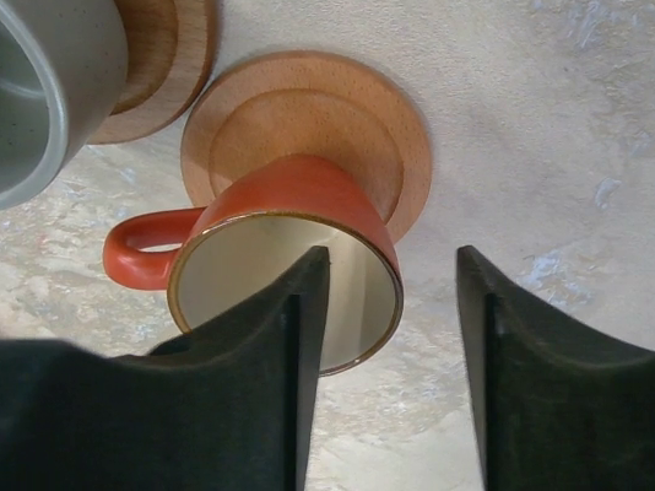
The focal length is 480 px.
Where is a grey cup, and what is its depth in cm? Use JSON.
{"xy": [60, 30], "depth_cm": 10.1}
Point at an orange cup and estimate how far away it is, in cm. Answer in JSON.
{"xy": [299, 203], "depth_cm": 12.2}
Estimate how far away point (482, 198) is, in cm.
19.3
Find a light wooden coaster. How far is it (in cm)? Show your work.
Pixel: (313, 103)
Edge pixels: (190, 116), (430, 159)
Apparent size = √((430 - 190)² + (159 - 116)²) = 244 px
True size ≈ 8.3 cm
Distance from the camera = focal length × true size / apparent size = 480 × 8.3 / 244 = 16.3 cm
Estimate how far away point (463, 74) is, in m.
0.164
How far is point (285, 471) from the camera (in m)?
0.091
